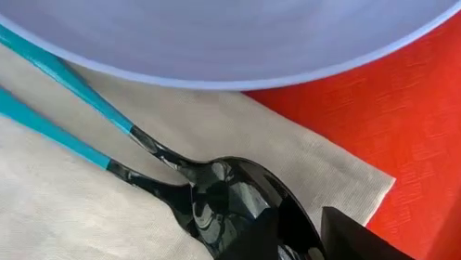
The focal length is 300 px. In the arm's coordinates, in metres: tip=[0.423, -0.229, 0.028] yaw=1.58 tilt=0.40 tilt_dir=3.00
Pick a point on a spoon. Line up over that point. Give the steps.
Spoon: at (236, 187)
Spot straight below the gripper: (297, 218)
Error right in the image ≈ -0.022 m
Error up in the image ≈ 0.011 m
Image right, in the arm's axes = (cos(yaw), sin(yaw)) = (cos(1.58), sin(1.58)) = (-0.009, 1.000)
Image up, in the arm's axes = (-sin(yaw), cos(yaw)) = (-1.000, -0.009)
Move = error right · image right + error up · image up = -0.022 · (-0.009, 1.000) + 0.011 · (-1.000, -0.009) = (-0.011, -0.022) m
New position = tip + move = (0.423, -0.229) + (-0.011, -0.022) = (0.412, -0.251) m
Length of the move = √((-0.011)² + (-0.022)²) = 0.025 m
Lined up before the move (within 0.02 m)? 0.025 ≥ 0.02, so no
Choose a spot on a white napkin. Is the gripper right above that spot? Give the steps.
White napkin: at (66, 227)
Spot straight below the gripper: (297, 218)
Error right in the image ≈ -0.093 m
Error up in the image ≈ -0.006 m
Image right, in the arm's axes = (cos(yaw), sin(yaw)) = (cos(1.58), sin(1.58)) = (-0.009, 1.000)
Image up, in the arm's axes = (-sin(yaw), cos(yaw)) = (-1.000, -0.009)
Move = error right · image right + error up · image up = -0.093 · (-0.009, 1.000) + (-0.006) · (-1.000, -0.009) = (0.007, -0.093) m
New position = tip + move = (0.423, -0.229) + (0.007, -0.093) = (0.430, -0.322) m
Length of the move = √(0.007² + (-0.093)²) = 0.093 m
Lined up (within 0.02 m)? 0.093 ≥ 0.02, so no
